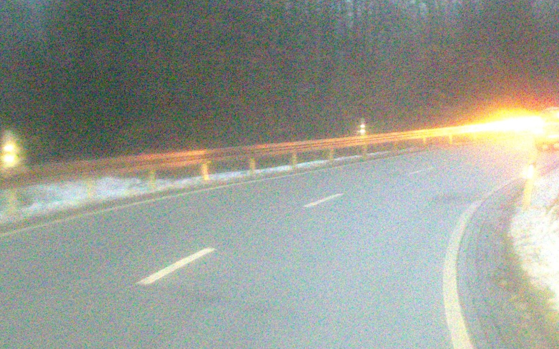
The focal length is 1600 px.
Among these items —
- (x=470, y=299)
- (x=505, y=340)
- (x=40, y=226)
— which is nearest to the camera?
(x=505, y=340)

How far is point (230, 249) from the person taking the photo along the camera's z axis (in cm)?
1858

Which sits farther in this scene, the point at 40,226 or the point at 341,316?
the point at 40,226

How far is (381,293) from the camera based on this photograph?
14389 mm

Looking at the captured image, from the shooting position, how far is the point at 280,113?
58594 mm

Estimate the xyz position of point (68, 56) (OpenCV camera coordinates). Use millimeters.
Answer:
(-5629, -3124, 42665)

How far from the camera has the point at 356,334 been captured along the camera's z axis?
37.7 ft

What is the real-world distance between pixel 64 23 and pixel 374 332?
103ft

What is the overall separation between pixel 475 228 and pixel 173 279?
7540 mm

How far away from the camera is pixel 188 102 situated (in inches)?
2019

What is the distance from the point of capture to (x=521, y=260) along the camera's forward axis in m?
16.8

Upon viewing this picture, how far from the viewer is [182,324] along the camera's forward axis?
12074mm

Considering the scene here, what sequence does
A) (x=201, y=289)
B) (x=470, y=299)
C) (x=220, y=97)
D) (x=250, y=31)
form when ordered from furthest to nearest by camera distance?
(x=250, y=31), (x=220, y=97), (x=201, y=289), (x=470, y=299)

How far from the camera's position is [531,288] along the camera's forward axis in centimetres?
1506

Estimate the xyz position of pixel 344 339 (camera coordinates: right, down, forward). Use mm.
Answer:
(470, 1180, 11493)

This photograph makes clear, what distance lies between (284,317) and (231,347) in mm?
1836

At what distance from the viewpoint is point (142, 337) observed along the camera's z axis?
1150 centimetres

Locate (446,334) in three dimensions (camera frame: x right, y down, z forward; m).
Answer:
(1.23, 1.16, 11.77)

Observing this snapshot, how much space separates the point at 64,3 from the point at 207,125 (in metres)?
8.49

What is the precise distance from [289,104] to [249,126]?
11.7 metres

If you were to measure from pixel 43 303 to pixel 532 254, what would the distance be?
5.74 metres

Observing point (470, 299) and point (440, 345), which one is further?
point (470, 299)

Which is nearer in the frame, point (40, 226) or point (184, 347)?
point (184, 347)
